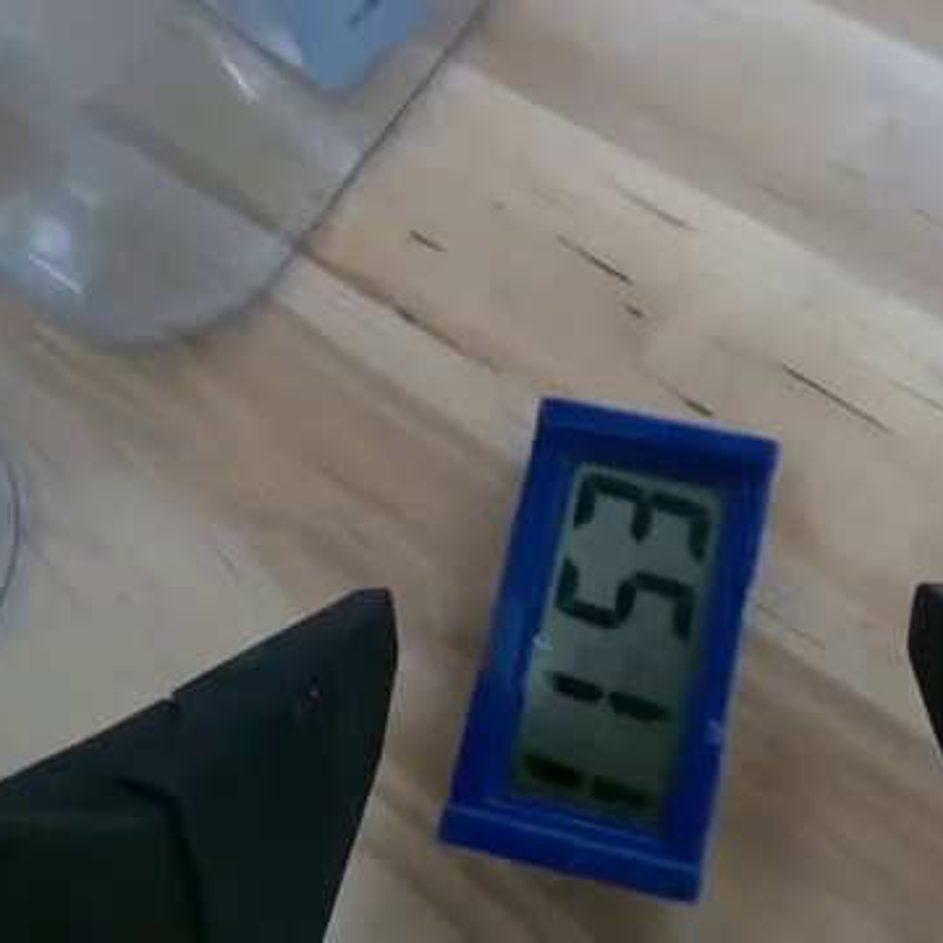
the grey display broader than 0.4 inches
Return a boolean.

true

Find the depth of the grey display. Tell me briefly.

Around 4.6 inches.

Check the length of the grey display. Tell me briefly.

It measures roughly 1.8 inches.

